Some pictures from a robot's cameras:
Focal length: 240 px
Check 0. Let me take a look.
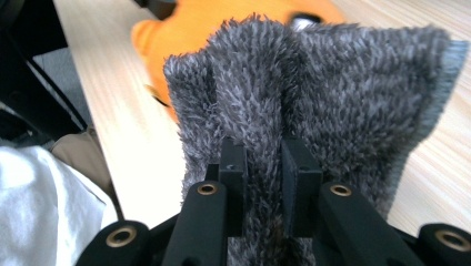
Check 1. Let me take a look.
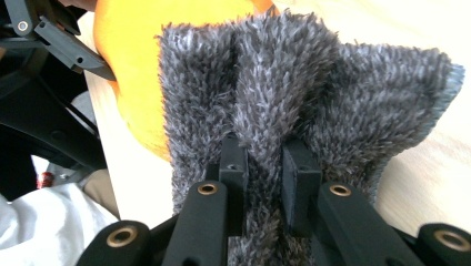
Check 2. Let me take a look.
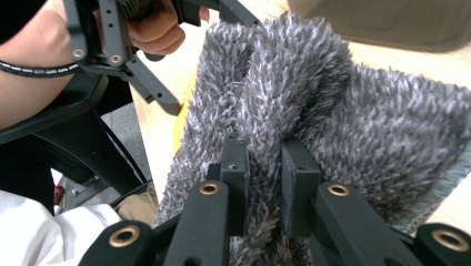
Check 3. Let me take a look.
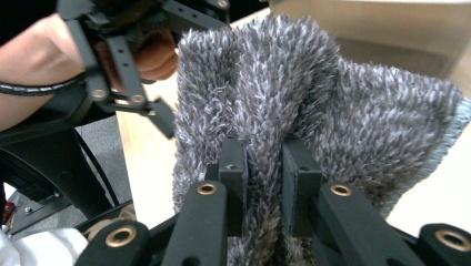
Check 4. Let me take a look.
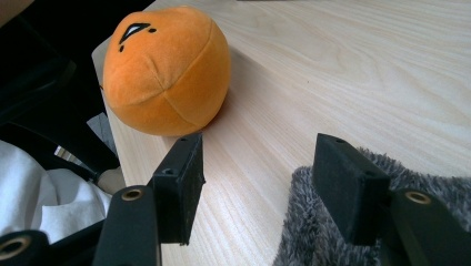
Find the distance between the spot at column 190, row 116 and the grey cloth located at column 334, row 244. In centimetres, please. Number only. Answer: 14.2
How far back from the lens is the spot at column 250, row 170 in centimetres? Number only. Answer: 19.8
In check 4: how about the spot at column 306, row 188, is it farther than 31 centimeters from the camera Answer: no
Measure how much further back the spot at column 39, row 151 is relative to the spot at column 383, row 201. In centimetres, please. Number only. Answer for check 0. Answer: 23.1
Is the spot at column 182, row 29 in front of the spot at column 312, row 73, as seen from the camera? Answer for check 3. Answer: no
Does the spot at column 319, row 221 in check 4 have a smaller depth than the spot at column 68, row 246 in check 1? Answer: yes
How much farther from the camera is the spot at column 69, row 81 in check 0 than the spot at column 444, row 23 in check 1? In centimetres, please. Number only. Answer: 116.0
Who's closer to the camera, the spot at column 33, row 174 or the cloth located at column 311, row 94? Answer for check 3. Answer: cloth located at column 311, row 94
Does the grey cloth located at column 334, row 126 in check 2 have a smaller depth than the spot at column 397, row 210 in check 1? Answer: yes
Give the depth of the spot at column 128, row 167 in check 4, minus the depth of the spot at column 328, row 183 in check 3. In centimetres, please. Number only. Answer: 19.5
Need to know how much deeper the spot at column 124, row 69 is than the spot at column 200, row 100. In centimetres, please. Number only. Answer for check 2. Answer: 7.3
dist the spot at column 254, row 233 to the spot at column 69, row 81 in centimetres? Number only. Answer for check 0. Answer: 157.7
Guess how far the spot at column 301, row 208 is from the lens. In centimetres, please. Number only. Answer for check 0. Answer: 7.3
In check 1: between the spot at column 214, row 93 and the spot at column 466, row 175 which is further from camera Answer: spot at column 466, row 175
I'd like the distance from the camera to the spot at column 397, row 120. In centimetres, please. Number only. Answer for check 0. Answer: 7.8
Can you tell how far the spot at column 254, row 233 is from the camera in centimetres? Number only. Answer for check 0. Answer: 8.4
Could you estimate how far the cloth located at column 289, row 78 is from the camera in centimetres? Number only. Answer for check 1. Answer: 7.0
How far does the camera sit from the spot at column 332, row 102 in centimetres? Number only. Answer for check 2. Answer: 8.4
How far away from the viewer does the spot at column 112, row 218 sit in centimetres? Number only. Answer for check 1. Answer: 28.6
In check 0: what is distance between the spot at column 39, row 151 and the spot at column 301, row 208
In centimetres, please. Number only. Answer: 37.9
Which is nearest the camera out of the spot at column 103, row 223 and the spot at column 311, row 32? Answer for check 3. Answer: spot at column 311, row 32
